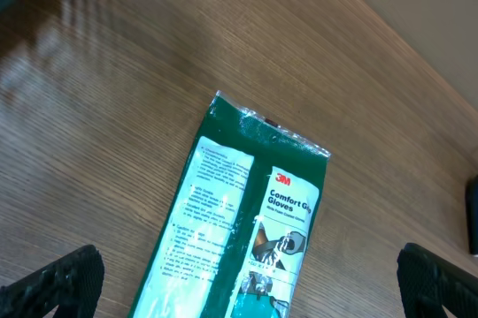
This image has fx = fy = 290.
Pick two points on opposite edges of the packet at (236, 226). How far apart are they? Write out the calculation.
Real size ≈ 12.3 cm
Endpoints: (173, 203), (304, 252)
Apparent size = √((304 - 173)² + (252 - 203)²) = 140 px
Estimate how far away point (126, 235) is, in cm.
21.9
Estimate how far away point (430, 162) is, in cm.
38.1
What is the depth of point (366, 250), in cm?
31.1
